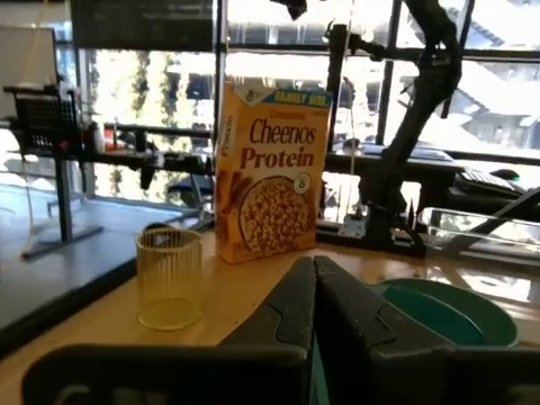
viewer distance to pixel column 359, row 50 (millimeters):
1154
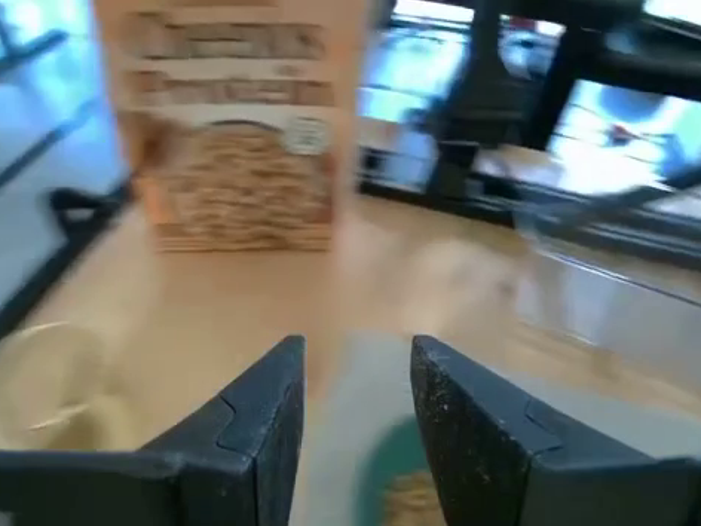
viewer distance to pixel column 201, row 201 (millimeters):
477
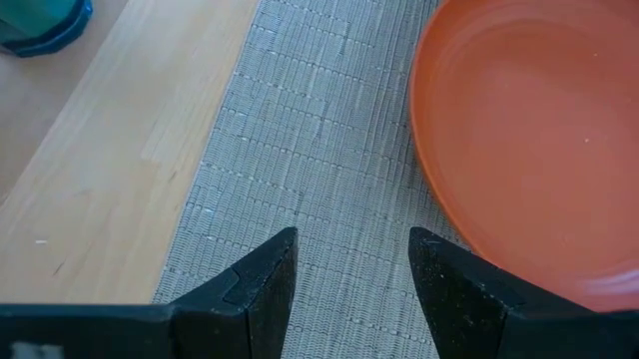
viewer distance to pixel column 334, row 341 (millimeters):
162
